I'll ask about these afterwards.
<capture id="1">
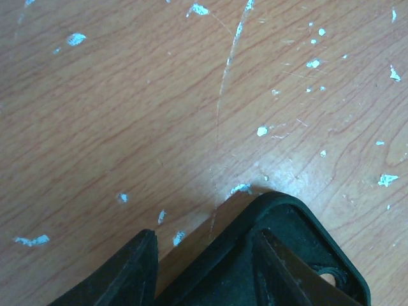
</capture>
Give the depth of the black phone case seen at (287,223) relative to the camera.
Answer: The image puts the black phone case seen at (287,223) at a depth of 10.7 cm.
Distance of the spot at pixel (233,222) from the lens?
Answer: The depth at the spot at pixel (233,222) is 10.5 cm.
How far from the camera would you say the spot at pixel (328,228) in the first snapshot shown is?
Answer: From where the picture was taken, the spot at pixel (328,228) in the first snapshot shown is about 11.9 cm away.
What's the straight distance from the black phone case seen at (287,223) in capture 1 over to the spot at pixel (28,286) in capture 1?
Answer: The 3D distance between the black phone case seen at (287,223) in capture 1 and the spot at pixel (28,286) in capture 1 comes to 10.1 cm.
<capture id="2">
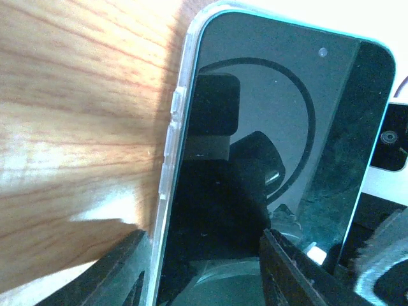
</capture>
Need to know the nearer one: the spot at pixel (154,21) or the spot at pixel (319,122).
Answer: Measured from the camera, the closer of the spot at pixel (154,21) and the spot at pixel (319,122) is the spot at pixel (154,21).
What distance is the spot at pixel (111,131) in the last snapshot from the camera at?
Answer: As far as I can tell, the spot at pixel (111,131) in the last snapshot is 7.1 cm from the camera.
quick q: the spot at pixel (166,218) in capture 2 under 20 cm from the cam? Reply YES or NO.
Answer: YES.
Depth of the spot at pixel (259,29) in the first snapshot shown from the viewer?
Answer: The estimated depth of the spot at pixel (259,29) in the first snapshot shown from the camera is 10.6 cm.
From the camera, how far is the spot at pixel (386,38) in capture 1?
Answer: Relative to the camera, the spot at pixel (386,38) in capture 1 sits at a depth of 12.4 cm.
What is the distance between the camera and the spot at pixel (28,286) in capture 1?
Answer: From where the picture was taken, the spot at pixel (28,286) in capture 1 is about 8.7 cm away.
